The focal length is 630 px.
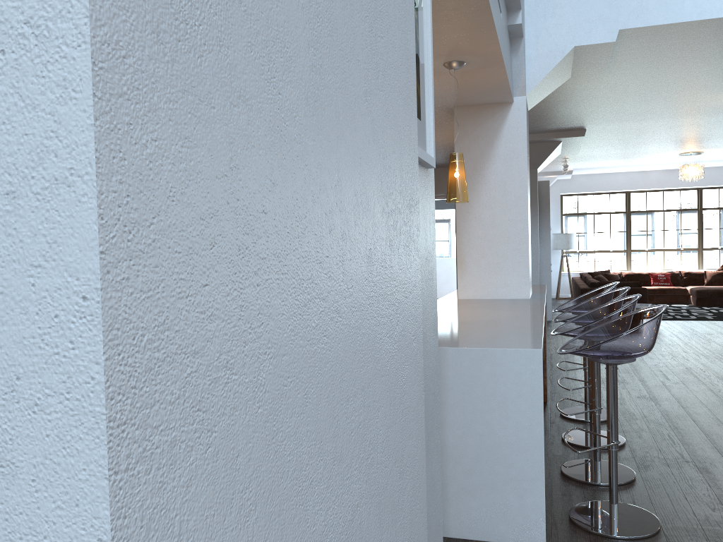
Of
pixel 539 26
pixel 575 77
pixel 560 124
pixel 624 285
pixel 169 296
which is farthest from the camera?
pixel 624 285

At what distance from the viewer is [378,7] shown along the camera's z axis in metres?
0.62

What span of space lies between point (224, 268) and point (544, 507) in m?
2.72

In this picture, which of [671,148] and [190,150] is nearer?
[190,150]

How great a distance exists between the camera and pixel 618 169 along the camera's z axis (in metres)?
14.3

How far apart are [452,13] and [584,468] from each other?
261 centimetres

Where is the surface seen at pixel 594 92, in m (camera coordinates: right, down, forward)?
(2.59, -1.99, 6.96)

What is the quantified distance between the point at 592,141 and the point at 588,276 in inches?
134

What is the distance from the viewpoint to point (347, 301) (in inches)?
20.1

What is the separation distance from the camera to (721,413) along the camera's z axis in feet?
15.5

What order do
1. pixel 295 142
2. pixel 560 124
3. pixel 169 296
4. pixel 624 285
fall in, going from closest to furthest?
1. pixel 169 296
2. pixel 295 142
3. pixel 560 124
4. pixel 624 285

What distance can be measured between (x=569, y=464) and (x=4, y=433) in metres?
3.83

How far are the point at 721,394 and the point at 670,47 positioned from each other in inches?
119

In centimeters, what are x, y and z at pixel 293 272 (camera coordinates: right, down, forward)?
(-4, 0, 40)

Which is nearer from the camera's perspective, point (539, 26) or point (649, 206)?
point (539, 26)

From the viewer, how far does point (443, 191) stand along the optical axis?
30.6 ft

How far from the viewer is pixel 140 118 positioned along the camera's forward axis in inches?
10.0

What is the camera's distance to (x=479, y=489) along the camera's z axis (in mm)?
2769

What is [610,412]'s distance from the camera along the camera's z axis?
2.91 metres

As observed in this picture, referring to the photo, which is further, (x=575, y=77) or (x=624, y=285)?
(x=624, y=285)

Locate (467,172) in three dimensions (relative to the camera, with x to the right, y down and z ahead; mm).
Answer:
(898, -838, 5329)

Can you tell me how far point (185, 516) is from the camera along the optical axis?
0.28 meters

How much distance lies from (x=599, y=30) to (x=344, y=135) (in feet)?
17.0
